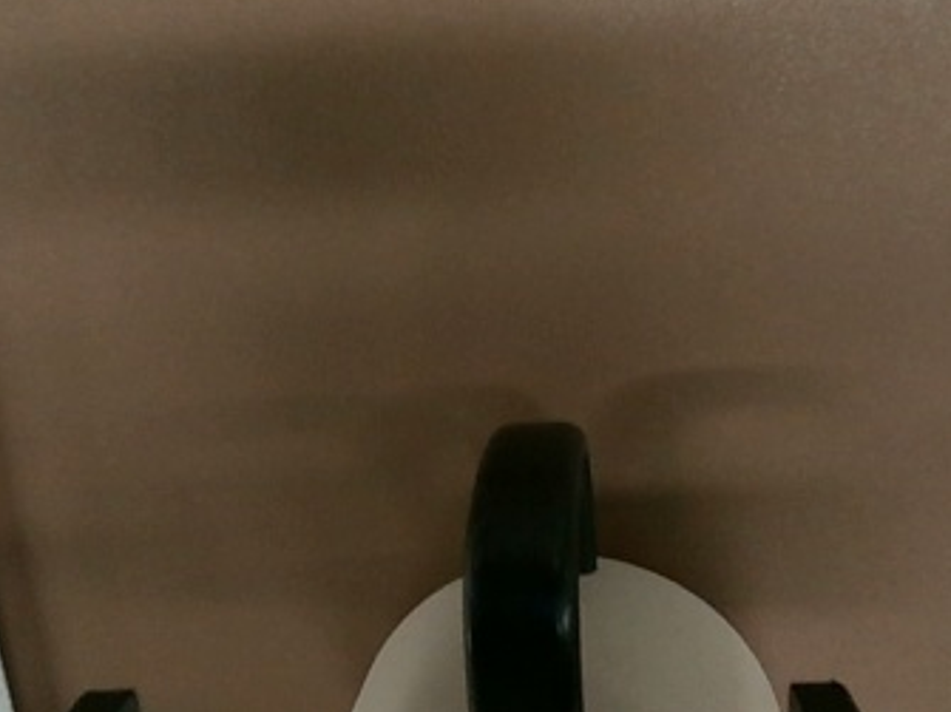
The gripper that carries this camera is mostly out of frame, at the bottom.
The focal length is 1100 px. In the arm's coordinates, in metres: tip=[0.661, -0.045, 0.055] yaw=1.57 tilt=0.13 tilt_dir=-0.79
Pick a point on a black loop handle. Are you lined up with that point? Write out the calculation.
Black loop handle: at (535, 588)
Going straight down, the gripper lands at: (467, 702)
Gap right in the image ~ 0.011 m
Gap up in the image ~ 0.024 m
Image right, in the arm's axes = (cos(yaw), sin(yaw)) = (cos(1.57), sin(1.57)) = (0.001, 1.000)
Image up, in the arm's axes = (-sin(yaw), cos(yaw)) = (-1.000, 0.001)
Move = gap right * image right + gap up * image up = 0.011 * (0.001, 1.000) + 0.024 * (-1.000, 0.001) = (-0.024, 0.011) m
Target = tip + move = (0.661, -0.045) + (-0.024, 0.011) = (0.637, -0.034) m
Distance to move = sqrt((-0.024)**2 + 0.011**2) = 0.026 m
Lined up (within 0.02 m)? 0.026 >= 0.02, so no
